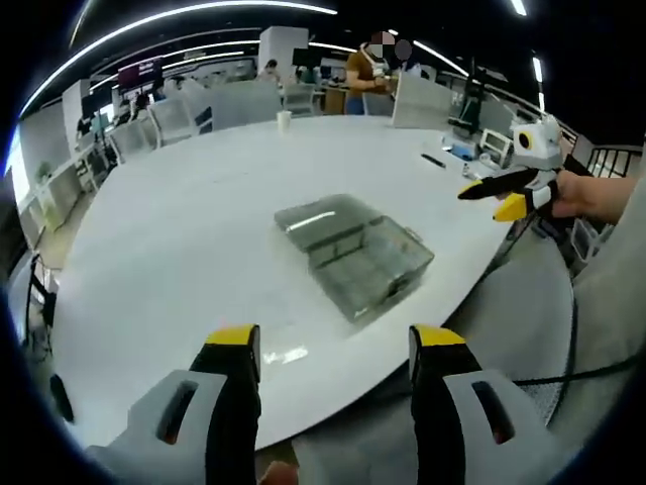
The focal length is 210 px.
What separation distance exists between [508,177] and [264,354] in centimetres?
41.8

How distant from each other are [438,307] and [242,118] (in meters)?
1.303

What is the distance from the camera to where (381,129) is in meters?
1.058

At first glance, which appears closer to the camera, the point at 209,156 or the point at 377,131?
the point at 209,156

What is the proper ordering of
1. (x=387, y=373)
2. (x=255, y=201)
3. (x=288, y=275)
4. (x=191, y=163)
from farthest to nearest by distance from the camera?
(x=191, y=163) > (x=255, y=201) > (x=288, y=275) > (x=387, y=373)

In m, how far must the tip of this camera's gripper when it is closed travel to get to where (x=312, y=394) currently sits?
0.145

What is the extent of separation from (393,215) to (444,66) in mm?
5659

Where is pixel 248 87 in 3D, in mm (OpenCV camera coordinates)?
(-496, -874, 984)

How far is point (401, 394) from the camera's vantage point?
196 mm

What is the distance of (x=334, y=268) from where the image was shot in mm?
329

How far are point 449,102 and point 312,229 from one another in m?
1.731

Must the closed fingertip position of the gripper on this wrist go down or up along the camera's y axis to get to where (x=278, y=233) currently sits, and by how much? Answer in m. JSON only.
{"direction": "up", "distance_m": 0.052}

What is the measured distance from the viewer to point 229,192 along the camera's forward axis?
46.9 cm

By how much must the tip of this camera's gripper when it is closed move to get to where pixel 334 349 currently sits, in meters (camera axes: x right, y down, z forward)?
(0.005, 0.090, 0.112)

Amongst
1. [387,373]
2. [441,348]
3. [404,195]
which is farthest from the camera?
[404,195]

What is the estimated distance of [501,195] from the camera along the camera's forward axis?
254 mm

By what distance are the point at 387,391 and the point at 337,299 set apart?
144mm

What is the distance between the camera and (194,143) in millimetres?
759

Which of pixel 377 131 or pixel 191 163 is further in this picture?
pixel 377 131

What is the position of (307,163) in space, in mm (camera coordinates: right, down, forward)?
(-74, -213, 615)

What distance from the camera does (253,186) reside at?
496 millimetres

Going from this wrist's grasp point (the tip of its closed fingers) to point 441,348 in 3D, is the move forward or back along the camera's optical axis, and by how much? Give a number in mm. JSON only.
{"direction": "back", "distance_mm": 46}

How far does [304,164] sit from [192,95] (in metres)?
1.802

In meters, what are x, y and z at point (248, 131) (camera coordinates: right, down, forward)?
(-0.389, -0.479, 0.866)

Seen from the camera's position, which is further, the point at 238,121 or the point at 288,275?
the point at 238,121

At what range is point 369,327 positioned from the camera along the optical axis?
0.261 metres

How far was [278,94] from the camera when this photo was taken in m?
1.120
